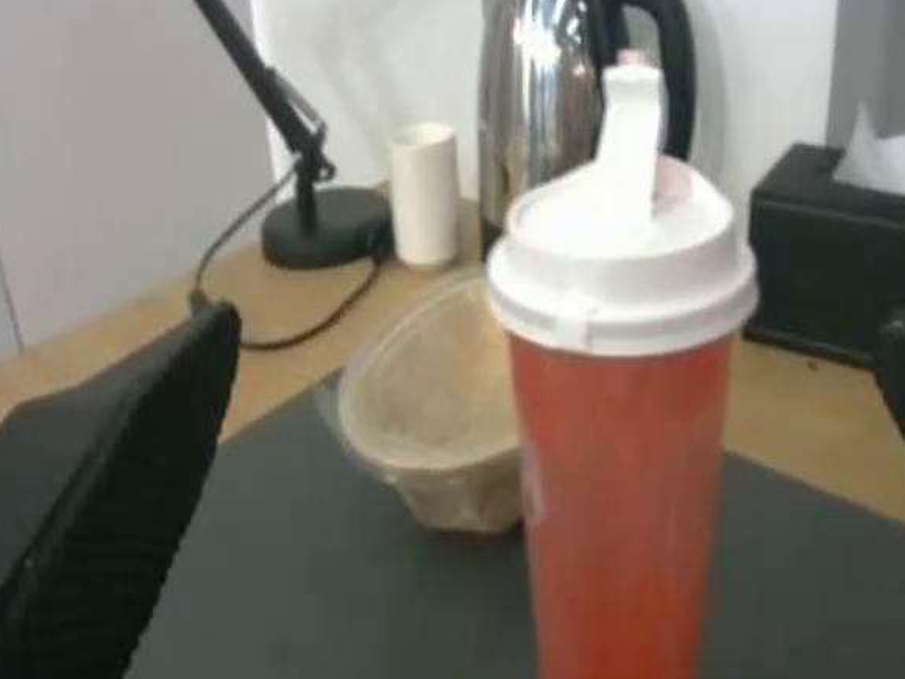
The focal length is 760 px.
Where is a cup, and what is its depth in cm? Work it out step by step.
Location: (425, 149)
Endpoints: (390, 197), (459, 194)
Size in pixels = sqrt((459 - 390)^2 + (197 - 194)^2) = 69 px
Physical size ≈ 6.8 cm
Depth = focal length * physical size / size in pixels = 760 * 6.8 / 69 = 74.9 cm
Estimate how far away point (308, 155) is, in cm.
82.2
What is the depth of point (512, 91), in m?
0.690
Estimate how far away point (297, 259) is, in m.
0.795
